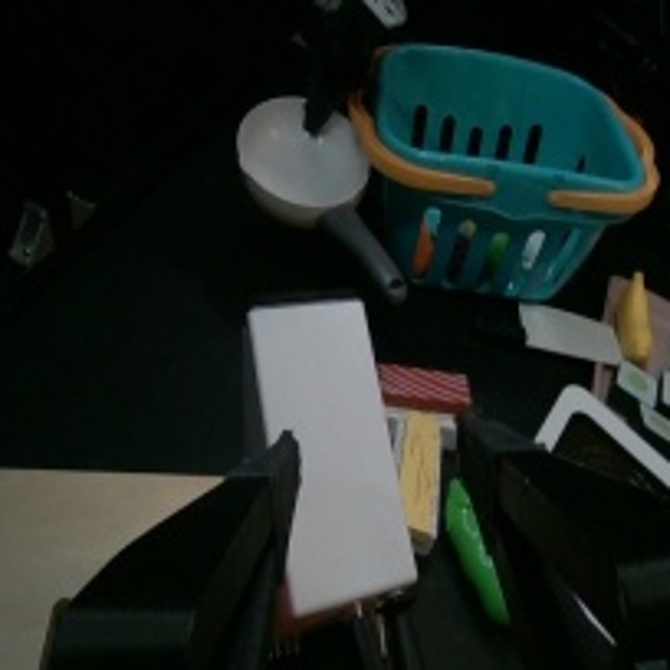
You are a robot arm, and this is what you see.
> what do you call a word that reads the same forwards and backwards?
a word that reads the same both ways is called a palindrome.
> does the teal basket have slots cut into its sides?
yes, it does
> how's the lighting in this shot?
it's pretty dim, with much of the scene lost in dark shadow.
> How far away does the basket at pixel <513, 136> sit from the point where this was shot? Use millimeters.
About 555 mm.
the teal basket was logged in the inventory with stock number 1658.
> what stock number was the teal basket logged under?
the teal basket was logged under stock number 1658.
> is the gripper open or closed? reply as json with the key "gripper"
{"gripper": "open"}
